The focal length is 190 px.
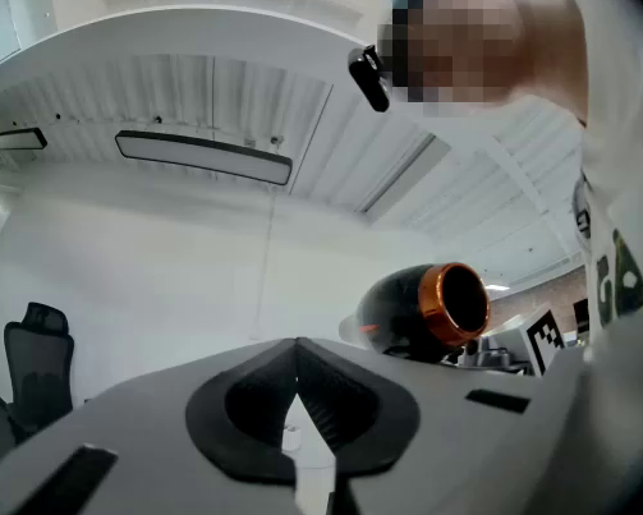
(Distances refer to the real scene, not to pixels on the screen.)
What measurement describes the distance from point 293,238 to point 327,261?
0.330 m

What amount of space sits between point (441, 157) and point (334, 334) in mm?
1416

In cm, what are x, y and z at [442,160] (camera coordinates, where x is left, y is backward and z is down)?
(-83.3, -112.7, -64.2)

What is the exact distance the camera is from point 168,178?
1.291 m

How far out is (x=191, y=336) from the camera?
98.7 centimetres

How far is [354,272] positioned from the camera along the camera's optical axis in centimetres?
158.6

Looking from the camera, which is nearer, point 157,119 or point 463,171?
point 157,119

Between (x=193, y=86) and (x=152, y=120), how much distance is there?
44.1 centimetres

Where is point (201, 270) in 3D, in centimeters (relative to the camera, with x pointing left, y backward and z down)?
(81.1, -115.8, 9.2)

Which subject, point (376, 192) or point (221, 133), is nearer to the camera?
point (221, 133)

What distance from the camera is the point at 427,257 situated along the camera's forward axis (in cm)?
199.6

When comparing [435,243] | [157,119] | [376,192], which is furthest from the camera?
[435,243]

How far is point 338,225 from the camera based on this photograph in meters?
1.716

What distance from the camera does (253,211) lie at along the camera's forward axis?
1469 millimetres

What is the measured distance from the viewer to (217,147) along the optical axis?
843 millimetres

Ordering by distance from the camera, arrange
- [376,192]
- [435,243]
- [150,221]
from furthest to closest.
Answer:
[435,243] > [376,192] > [150,221]

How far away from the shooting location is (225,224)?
1.342 metres

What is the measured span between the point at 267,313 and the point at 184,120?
1.433m

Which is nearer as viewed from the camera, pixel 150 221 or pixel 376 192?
pixel 150 221

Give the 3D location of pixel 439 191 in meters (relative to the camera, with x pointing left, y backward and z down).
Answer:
(-0.992, -1.461, -0.543)

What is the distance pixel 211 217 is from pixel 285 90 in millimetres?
1029

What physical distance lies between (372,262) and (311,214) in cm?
68.6

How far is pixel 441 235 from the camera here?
217.7cm
